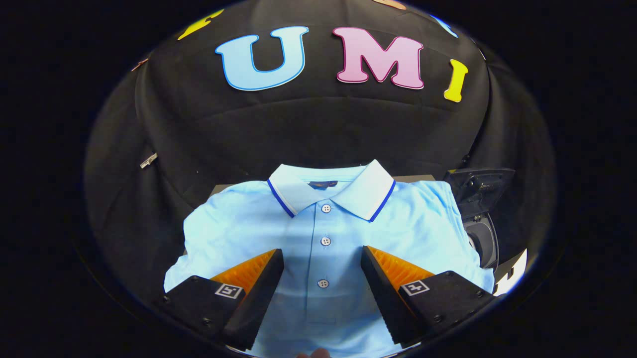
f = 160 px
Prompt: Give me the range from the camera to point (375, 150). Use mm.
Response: 664

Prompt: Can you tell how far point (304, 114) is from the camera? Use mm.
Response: 541

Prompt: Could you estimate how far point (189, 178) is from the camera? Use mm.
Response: 633

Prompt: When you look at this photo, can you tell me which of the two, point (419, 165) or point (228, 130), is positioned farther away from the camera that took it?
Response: point (419, 165)

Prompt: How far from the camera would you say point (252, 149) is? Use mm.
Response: 634

